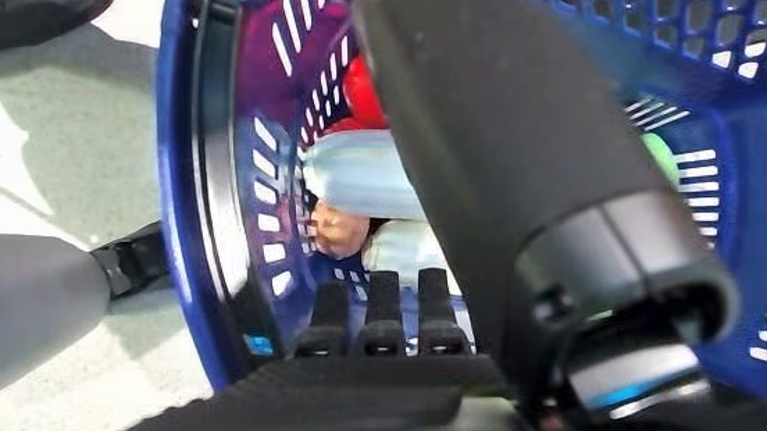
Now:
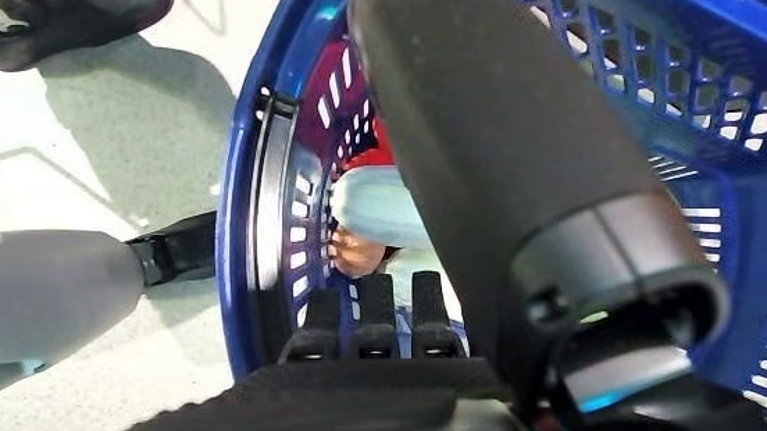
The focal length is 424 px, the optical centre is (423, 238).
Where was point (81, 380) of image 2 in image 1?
[56, 409]
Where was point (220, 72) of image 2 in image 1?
hidden
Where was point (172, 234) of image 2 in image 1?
[140, 239]
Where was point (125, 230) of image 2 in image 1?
[83, 240]
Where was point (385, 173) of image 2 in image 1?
[361, 136]
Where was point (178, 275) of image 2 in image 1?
[150, 283]
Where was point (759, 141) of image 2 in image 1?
[754, 65]
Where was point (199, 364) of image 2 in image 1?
[183, 379]
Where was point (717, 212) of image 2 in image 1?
[712, 153]
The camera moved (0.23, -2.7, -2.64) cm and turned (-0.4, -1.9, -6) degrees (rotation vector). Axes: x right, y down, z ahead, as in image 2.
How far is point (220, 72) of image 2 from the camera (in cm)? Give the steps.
In image 1: hidden, so can't triangulate
Depth ≈ 47.0 cm
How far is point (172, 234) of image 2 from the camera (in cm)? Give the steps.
In image 1: (140, 239)
Lens distortion: small
Without the rotation = (140, 239) rotated by (0.4, 1.9, 6) degrees = (161, 208)
Parallax in y = 208 − 234 = -26 px
Pixels from centre = 208 − 238 = -30 px
Depth = (focal length × move down − pixels from centre × move ahead) ÷ parallax = (424 × (-2.7) − (-30) × (-2.64)) ÷ (-26) = (-1144.8 − 79.2) ÷ (-26) = -1224 ÷ (-26) = 47.1 cm
